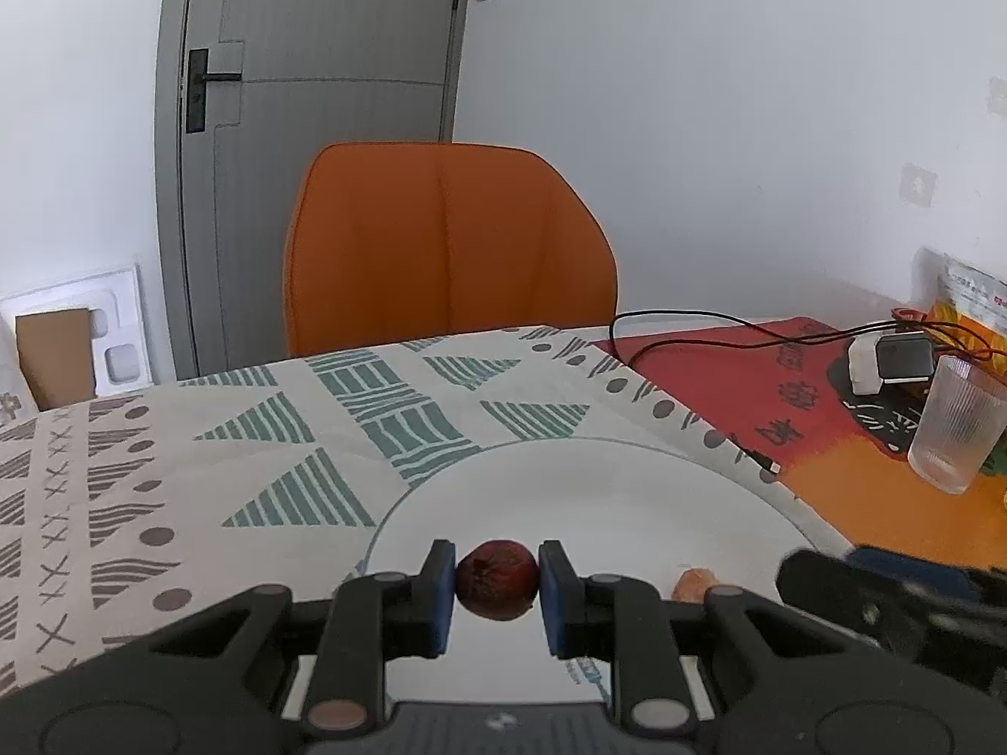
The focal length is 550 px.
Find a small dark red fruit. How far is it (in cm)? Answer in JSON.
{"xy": [496, 579], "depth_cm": 12.7}
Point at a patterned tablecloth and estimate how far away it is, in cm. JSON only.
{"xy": [135, 492], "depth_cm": 26.2}
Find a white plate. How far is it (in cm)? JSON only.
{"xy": [580, 477], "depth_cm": 27.9}
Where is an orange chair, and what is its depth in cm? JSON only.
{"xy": [447, 247], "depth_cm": 72.5}
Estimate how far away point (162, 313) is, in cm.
134.2
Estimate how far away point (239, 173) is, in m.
1.277
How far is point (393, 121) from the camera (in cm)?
144.0
